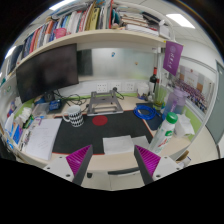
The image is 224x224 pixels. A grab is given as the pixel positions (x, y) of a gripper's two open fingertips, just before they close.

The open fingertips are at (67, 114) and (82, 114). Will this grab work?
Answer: Yes

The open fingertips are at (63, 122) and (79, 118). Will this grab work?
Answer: No

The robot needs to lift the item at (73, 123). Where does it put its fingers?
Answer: [[67, 117], [82, 112]]

